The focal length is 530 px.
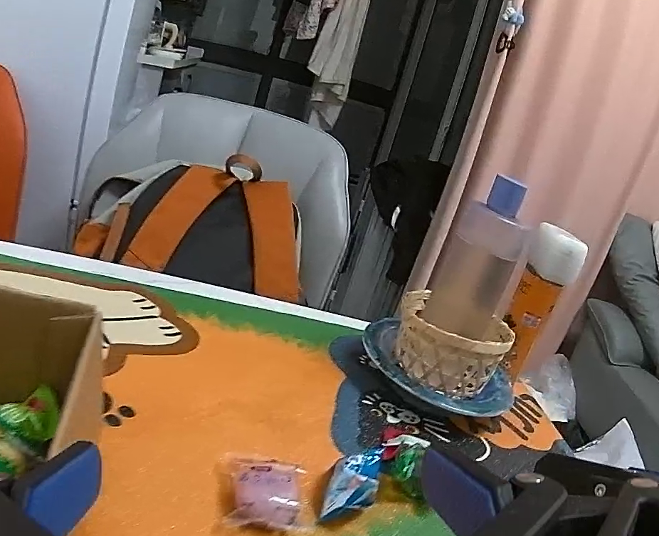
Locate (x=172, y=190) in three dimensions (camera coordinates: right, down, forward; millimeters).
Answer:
(-248, -127, 818)

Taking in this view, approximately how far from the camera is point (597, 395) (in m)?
1.814

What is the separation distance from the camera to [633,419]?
1.596 meters

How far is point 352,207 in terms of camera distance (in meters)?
2.137

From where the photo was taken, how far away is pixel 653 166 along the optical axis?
6.199 feet

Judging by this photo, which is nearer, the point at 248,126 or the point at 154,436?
the point at 154,436

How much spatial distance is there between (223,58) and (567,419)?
2.736 metres

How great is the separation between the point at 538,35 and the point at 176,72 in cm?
138.0

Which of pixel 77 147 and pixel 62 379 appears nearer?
pixel 62 379

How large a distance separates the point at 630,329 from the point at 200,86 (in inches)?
106.43

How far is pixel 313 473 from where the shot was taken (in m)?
0.356

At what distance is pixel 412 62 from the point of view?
3158mm

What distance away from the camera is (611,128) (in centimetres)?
173.6

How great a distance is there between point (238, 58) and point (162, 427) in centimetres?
313.4

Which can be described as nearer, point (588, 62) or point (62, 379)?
point (62, 379)

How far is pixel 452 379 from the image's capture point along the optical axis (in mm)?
467

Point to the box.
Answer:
[70,373]

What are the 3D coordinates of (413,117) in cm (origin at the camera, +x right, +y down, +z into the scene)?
(51.7, -90.8, 310.9)
